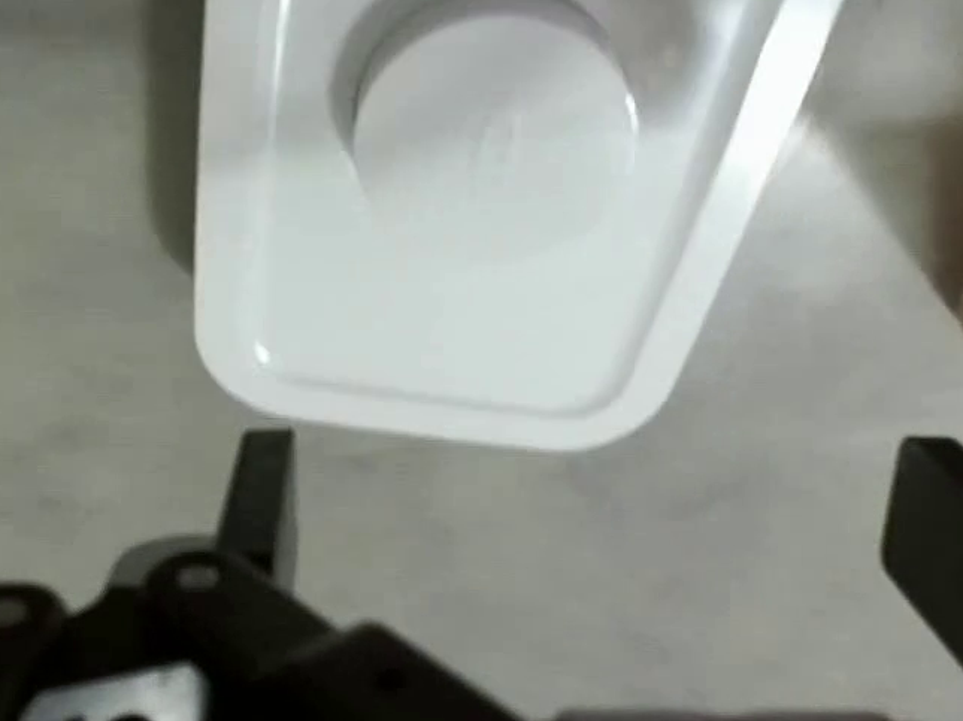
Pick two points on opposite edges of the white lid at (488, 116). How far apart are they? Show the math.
True span ≈ 12.3 cm
Opposite edges: (200, 104), (788, 130)
Span in pixels = √((788 − 200)² + (130 − 104)²) = 589 px
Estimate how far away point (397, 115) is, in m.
0.218
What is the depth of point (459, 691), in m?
0.090
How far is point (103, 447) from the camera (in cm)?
30.8
